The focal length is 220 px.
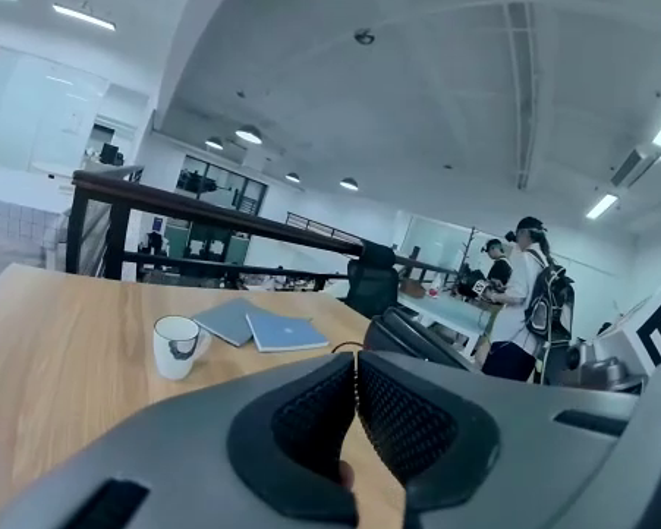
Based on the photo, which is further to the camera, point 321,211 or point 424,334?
point 321,211

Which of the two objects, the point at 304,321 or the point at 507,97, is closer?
the point at 304,321

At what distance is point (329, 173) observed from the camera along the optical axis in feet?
19.867

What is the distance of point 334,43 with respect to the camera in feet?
6.634

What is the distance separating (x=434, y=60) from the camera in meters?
1.850

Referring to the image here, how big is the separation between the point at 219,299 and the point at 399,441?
70.3 cm

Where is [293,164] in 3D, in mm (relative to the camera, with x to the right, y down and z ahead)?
(-1161, -3048, 6379)

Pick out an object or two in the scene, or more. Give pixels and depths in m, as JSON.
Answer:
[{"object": "telephone", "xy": [416, 337], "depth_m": 0.146}]

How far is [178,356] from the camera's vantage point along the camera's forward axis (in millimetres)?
314

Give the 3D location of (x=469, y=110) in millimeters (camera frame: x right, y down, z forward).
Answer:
(2041, -2275, 2460)

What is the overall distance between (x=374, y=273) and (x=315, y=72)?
3.250 metres

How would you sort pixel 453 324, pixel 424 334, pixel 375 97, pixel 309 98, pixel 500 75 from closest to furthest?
pixel 424 334, pixel 453 324, pixel 500 75, pixel 375 97, pixel 309 98

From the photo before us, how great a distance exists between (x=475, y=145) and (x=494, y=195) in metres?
1.529

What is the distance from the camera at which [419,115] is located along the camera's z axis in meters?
3.007

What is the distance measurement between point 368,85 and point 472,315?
339.9 cm

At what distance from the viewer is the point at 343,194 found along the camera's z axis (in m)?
6.013

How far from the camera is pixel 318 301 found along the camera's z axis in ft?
3.189

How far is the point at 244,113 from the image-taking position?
429.9 cm
